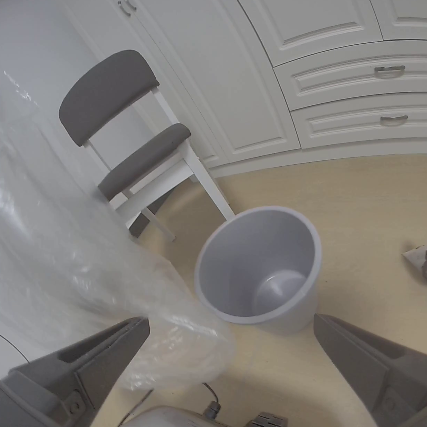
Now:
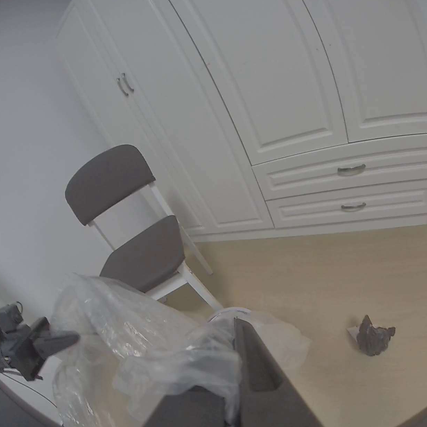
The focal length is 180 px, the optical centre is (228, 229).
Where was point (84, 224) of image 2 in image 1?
[79, 144]
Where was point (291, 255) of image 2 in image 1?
[322, 177]
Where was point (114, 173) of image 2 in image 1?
[113, 80]
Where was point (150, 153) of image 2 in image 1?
[156, 73]
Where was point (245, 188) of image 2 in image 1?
[266, 98]
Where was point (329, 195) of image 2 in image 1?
[366, 103]
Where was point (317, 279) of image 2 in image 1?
[358, 200]
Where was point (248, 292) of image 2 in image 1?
hidden
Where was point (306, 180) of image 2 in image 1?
[338, 82]
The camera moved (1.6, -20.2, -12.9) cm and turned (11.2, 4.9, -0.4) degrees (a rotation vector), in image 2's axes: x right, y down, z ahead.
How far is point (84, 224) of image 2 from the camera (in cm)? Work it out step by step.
Same point in image 1: (79, 144)
Lens distortion: too large to triangulate
Estimated depth ≈ 64.9 cm
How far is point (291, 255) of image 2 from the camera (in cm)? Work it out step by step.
Same point in image 1: (322, 177)
Lens distortion: too large to triangulate
Estimated depth ≈ 87.4 cm
